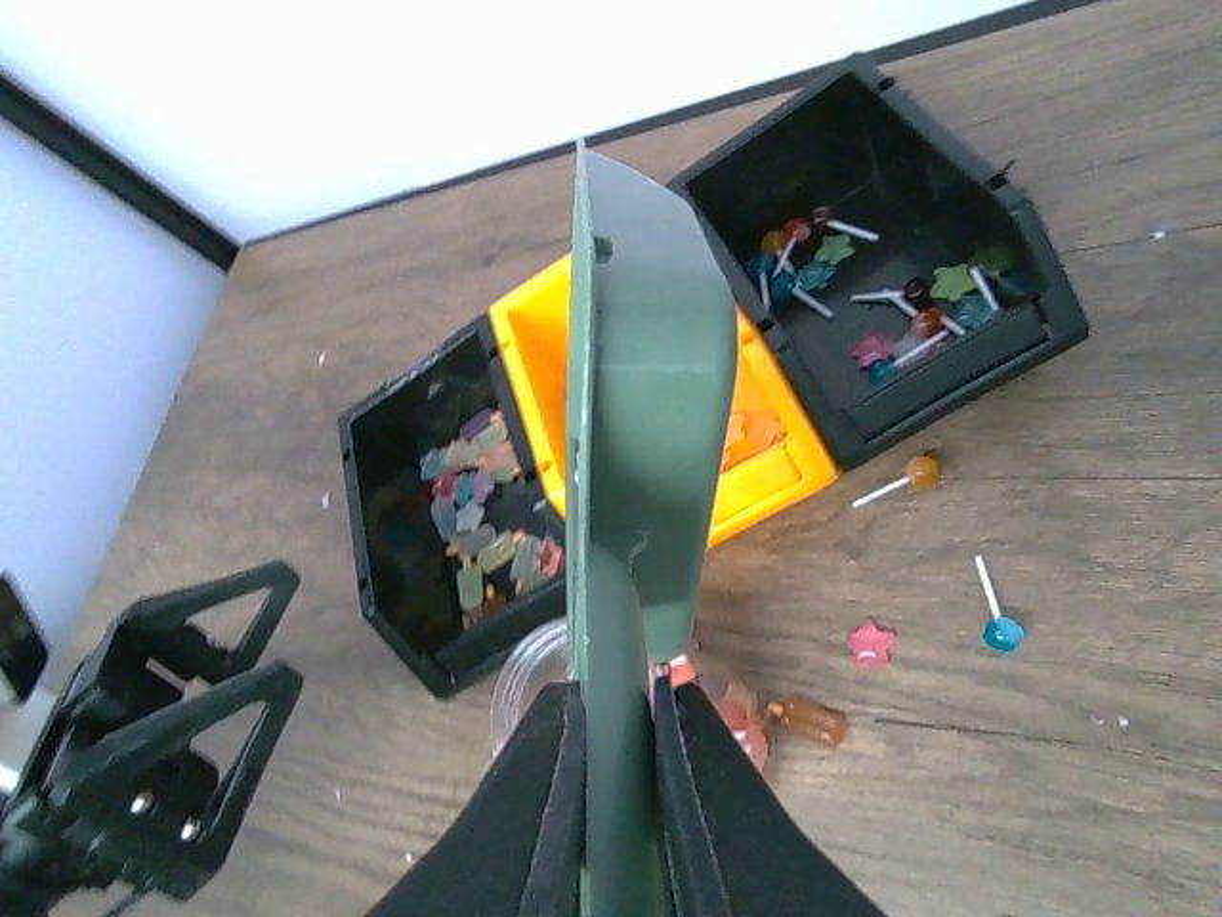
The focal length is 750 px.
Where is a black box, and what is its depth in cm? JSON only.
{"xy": [850, 148], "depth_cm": 41.4}
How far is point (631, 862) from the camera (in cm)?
7.1
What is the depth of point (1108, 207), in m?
0.364
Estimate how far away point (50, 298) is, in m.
0.709
